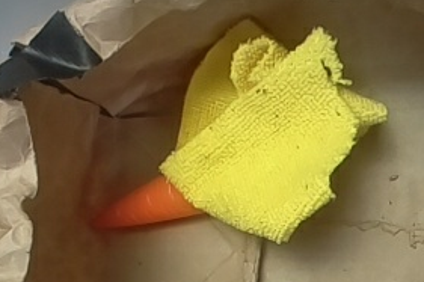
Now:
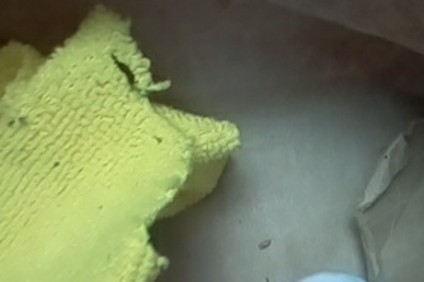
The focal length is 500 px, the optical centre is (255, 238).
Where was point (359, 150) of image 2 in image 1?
out of view
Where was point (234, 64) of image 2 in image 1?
[393, 48]
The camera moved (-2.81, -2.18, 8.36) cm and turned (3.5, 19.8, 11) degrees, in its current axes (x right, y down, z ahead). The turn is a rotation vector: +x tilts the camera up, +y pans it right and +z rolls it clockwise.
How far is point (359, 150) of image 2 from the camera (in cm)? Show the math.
Match in image 1: out of view, so can't triangulate
Depth by eye ≈ 18.5 cm
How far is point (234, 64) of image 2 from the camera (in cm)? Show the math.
Match in image 1: (393, 48)
Lens distortion: small
With the camera's turn undone = (393, 48) rotated by (-3.5, -19.8, -11) degrees = (183, 80)
Disparity in x = 183 − 234 = -51 px
Pixels from centre = 183 − 255 = -72 px
Depth = (focal length × move right − pixels from centre × move ahead) / disparity = (500 × (-2.81) − (-72) × 8.36) / (-51) = (-1405 − (-601.92)) / (-51) = -803.08 / (-51) = 15.7 cm
